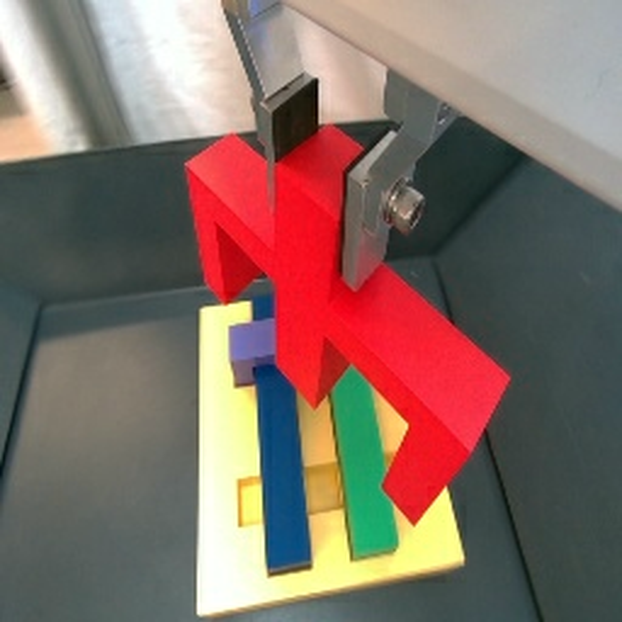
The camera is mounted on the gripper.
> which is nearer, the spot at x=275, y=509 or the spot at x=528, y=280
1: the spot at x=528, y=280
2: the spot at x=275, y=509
2
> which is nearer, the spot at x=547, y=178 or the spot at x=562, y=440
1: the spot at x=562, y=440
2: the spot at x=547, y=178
1
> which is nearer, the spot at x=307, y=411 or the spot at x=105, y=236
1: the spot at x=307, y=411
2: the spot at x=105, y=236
1
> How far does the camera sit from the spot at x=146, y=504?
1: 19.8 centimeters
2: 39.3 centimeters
2
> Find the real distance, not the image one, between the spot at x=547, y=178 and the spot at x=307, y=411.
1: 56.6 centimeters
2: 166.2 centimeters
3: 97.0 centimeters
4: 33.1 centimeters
4
